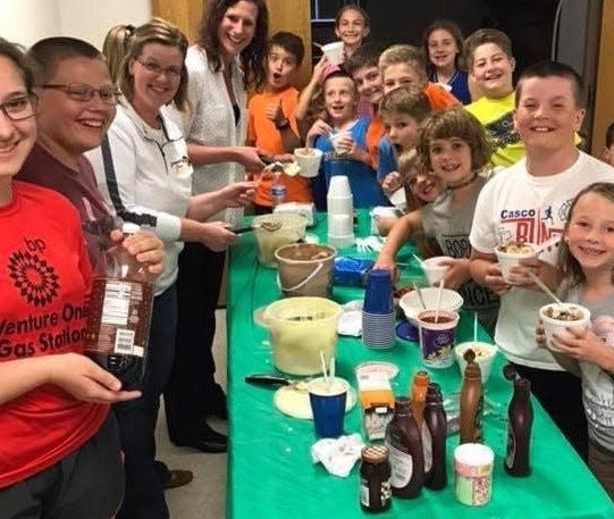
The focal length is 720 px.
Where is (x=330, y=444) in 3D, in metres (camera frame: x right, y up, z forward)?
(0.05, -0.39, 1.50)

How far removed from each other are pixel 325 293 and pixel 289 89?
84.7 inches

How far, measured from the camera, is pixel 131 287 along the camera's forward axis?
135 centimetres

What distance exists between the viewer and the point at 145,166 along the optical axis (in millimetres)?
2167

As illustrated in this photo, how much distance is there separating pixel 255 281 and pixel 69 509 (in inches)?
48.1

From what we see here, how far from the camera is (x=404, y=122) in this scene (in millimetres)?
2818

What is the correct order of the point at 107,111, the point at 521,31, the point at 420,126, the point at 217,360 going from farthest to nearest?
1. the point at 521,31
2. the point at 217,360
3. the point at 420,126
4. the point at 107,111

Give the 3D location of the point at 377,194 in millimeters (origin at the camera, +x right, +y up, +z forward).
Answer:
(330, 303, 3358)

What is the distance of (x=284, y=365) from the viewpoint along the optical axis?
185 cm

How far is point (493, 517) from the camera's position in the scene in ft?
4.30

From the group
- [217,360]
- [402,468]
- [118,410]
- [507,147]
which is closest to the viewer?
[402,468]

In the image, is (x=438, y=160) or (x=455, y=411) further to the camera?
(x=438, y=160)

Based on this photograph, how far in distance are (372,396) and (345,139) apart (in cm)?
181

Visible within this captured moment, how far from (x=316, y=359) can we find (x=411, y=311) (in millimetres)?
321

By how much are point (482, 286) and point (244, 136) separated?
1.40m

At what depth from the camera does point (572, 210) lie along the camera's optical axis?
71.8 inches

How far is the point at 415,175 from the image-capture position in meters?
2.48

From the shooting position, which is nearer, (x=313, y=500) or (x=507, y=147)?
(x=313, y=500)

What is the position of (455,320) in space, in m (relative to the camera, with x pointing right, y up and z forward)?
(0.37, -0.15, 1.80)

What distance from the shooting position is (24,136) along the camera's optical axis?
51.0 inches

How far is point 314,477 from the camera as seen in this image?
4.71 ft

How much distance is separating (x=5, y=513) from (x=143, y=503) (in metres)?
1.19

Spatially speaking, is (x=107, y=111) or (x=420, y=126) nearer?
(x=107, y=111)
